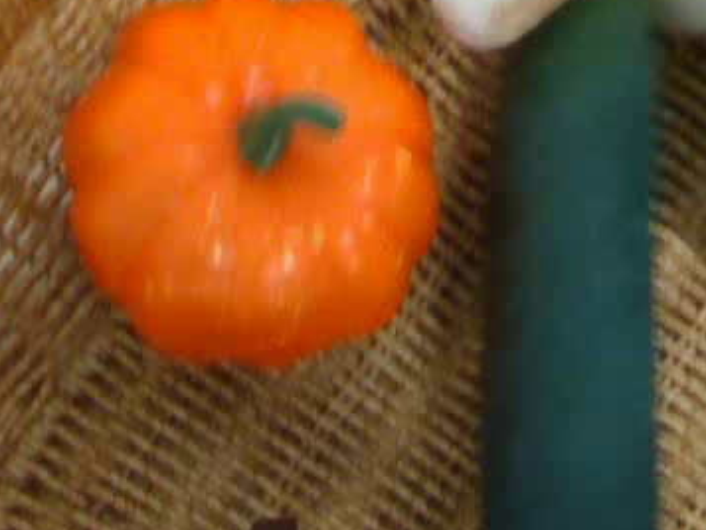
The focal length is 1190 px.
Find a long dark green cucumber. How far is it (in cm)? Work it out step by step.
Pixel: (568, 428)
Edges: (486, 355), (652, 354)
Apparent span = √((652 - 486)² + (355 - 354)²) = 166 px
Physical span ≈ 3.4 cm
Depth = focal length × physical span / apparent span = 1190 × 3.4 / 166 = 24.4 cm
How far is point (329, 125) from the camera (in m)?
0.23
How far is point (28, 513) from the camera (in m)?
0.29
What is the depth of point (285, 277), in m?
0.24
